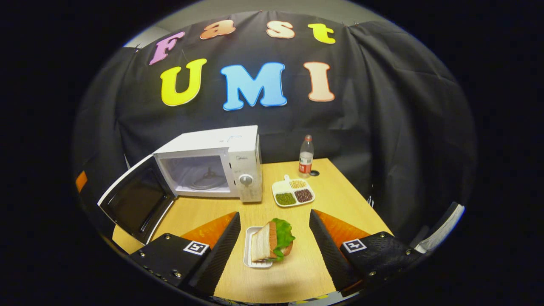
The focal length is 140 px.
[request] How much more distant from the viewpoint is the point at (220, 205) than the point at (346, 214)? Reply in plain English.
[reply] Measured from the camera, the point at (220, 205) sits behind the point at (346, 214) by 8.9 centimeters.
[request] Given 90 centimeters, is the point at (327, 171) nearer the camera than that? (Y/N)
[reply] Y.
[request] quick check: the point at (182, 83) or the point at (245, 228) closer to cam? Reply in plain English.
[reply] Between the point at (182, 83) and the point at (245, 228), the lens is nearest to the point at (245, 228).
[request] What's farther from the viewpoint: the point at (380, 193) or the point at (205, 216)? Reply in plain English.
[reply] Measured from the camera, the farther of the point at (380, 193) and the point at (205, 216) is the point at (380, 193).
[request] The point at (205, 216) from the point at (182, 83), distance? Reply in plain English.
[reply] The real-world distance between the point at (205, 216) and the point at (182, 83) is approximately 72.9 centimeters.
